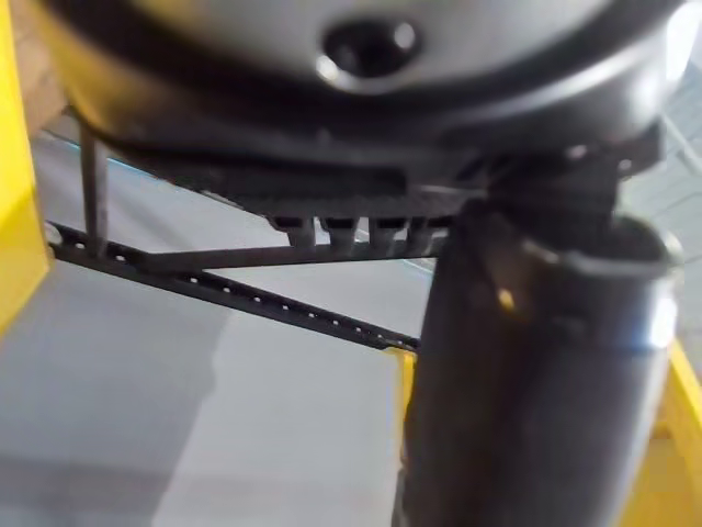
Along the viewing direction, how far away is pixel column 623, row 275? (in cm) 3.7 cm.
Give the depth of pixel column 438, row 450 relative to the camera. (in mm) 61 mm.
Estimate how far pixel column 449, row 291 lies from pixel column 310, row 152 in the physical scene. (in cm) 3.1 cm.
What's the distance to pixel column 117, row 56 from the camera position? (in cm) 4.2 cm.
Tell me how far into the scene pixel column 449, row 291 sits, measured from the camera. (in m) 0.054 m.
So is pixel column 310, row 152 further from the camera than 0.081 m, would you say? No.
